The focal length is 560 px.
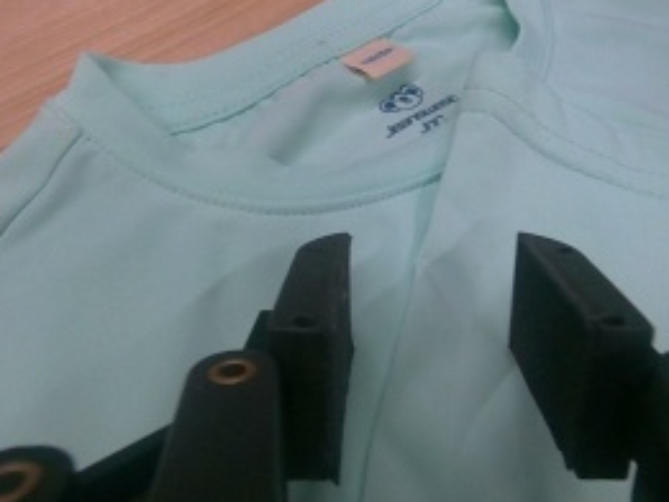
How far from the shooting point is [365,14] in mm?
154

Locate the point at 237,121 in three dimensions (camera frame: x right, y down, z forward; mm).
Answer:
(-23, -31, 133)

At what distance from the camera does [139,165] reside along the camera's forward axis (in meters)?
0.13

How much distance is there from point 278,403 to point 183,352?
49 mm

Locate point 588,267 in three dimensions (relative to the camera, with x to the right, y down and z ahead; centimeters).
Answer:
(3.8, 0.3, 8.1)

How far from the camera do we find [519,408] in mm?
99

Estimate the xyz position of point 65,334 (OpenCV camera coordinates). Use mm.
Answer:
(-50, 16, 108)

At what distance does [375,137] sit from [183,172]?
0.04 m

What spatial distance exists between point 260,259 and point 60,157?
2.03 inches

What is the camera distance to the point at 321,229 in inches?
4.69

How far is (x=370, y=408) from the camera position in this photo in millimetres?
100

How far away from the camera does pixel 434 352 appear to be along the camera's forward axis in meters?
0.11

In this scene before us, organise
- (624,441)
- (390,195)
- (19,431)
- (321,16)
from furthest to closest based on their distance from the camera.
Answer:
(321,16) → (390,195) → (19,431) → (624,441)

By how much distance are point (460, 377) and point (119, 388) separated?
6.3 centimetres

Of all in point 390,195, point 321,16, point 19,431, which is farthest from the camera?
point 321,16

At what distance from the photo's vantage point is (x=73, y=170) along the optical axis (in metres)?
0.12

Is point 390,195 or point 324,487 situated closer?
point 324,487

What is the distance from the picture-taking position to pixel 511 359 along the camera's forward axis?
9.7 cm

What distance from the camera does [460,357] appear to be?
102 mm

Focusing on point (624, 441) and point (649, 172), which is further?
point (649, 172)

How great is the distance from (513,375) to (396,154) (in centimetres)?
5.9

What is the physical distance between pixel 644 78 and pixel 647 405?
0.12 metres

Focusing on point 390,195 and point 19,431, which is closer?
point 19,431
